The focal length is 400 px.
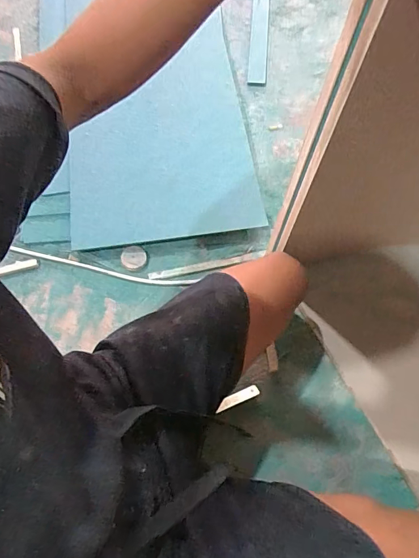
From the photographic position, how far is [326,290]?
0.905 metres

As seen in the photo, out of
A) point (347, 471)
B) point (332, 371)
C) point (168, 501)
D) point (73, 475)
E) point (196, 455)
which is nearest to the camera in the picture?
point (73, 475)

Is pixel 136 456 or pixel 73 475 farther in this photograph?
pixel 136 456

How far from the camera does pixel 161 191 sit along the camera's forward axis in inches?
40.10

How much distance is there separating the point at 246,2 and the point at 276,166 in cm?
80.3

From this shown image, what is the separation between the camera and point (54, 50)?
355 millimetres

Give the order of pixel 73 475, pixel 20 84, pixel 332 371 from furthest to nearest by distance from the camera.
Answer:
1. pixel 332 371
2. pixel 73 475
3. pixel 20 84

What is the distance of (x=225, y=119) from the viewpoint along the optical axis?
1.174 m

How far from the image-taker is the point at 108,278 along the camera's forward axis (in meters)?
0.927

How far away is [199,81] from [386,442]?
1066 mm

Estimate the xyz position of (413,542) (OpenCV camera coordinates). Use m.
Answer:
(0.271, 0.352, 0.519)

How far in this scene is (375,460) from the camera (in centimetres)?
76.6

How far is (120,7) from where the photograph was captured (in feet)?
1.184

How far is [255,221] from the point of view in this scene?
3.149 feet

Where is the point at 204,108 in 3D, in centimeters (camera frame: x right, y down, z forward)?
(-1.4, -48.7, 116.8)

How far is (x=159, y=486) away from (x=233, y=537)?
11.9 centimetres

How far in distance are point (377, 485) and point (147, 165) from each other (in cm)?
89.2

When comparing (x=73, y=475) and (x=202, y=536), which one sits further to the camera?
(x=202, y=536)

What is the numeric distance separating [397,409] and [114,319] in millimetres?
629

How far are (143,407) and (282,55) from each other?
4.198ft

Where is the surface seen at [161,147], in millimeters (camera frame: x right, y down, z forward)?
(-128, -349, 1077)

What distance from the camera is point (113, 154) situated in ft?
3.509

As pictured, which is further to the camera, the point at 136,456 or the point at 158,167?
the point at 158,167
